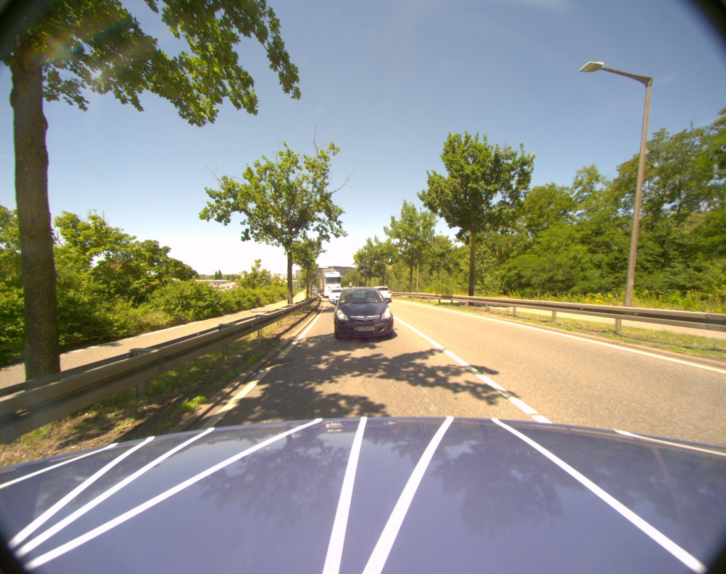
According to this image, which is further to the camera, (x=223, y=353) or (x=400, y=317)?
(x=400, y=317)

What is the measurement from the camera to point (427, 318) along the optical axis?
39.6ft

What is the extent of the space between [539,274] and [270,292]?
2241 centimetres

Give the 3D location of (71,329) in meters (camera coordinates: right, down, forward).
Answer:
(-7.01, 0.95, 6.09)

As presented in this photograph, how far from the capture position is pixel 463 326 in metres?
9.64

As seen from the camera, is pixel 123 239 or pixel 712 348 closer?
pixel 712 348

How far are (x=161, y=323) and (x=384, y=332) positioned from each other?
7440 millimetres

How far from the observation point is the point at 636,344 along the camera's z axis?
235 inches

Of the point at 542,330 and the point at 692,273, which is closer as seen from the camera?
the point at 542,330

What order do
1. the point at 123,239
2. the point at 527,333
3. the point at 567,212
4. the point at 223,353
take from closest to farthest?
the point at 223,353, the point at 527,333, the point at 123,239, the point at 567,212

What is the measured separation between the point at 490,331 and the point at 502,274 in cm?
2380

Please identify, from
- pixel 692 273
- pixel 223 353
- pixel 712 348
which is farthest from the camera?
pixel 692 273

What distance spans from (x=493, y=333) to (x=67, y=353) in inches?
427

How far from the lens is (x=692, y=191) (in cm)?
1478

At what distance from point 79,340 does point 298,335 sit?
5060 millimetres

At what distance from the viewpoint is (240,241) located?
12.6 metres

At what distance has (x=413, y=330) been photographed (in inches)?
358

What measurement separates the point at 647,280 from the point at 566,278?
396 centimetres

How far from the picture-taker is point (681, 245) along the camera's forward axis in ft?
63.0

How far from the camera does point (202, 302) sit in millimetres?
10887

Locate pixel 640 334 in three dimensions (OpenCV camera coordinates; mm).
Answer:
(7621, 1224, 7038)

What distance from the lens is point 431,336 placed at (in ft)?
26.0

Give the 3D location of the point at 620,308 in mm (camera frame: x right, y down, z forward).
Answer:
(11427, 836, 11383)
